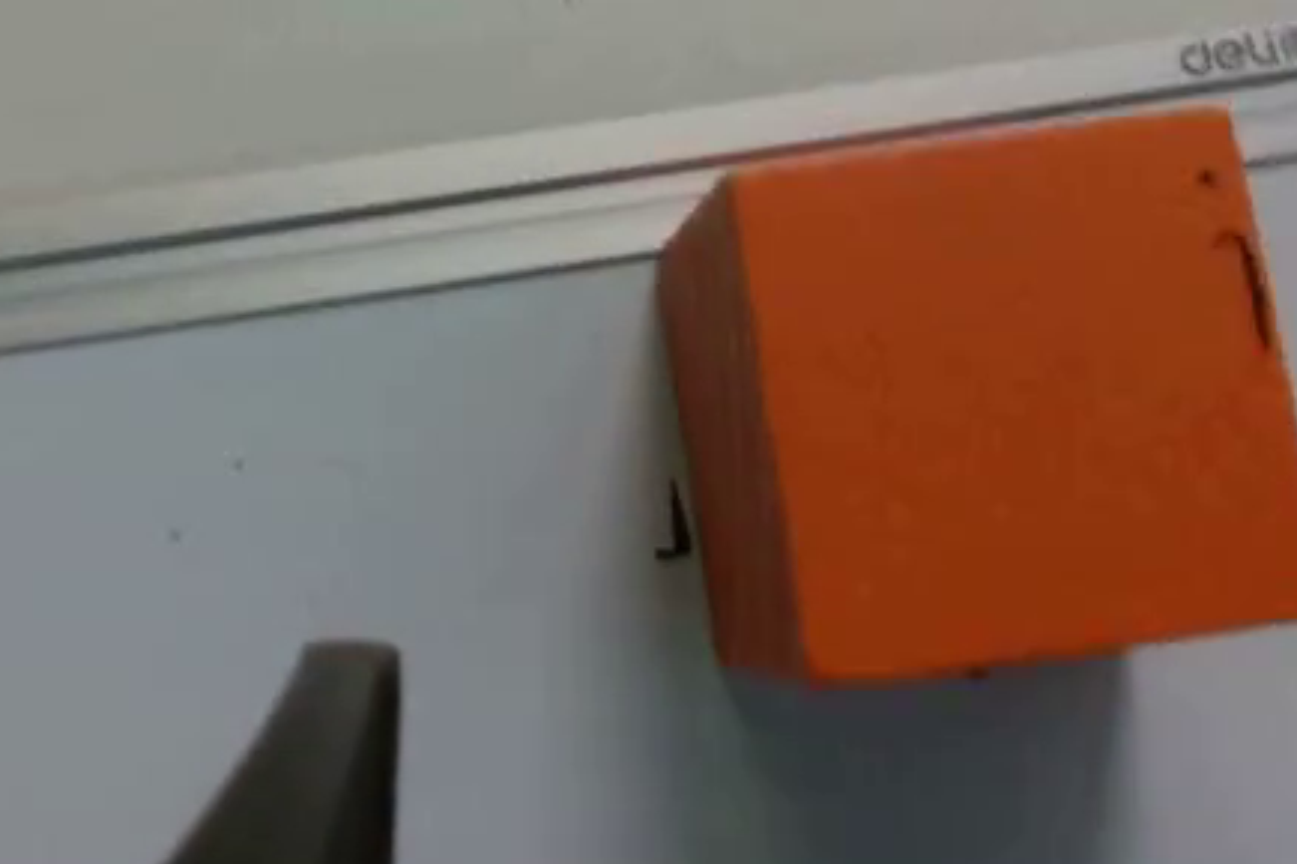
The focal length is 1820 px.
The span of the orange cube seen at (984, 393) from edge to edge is 65 millimeters.
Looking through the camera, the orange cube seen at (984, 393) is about 172 millimeters away.
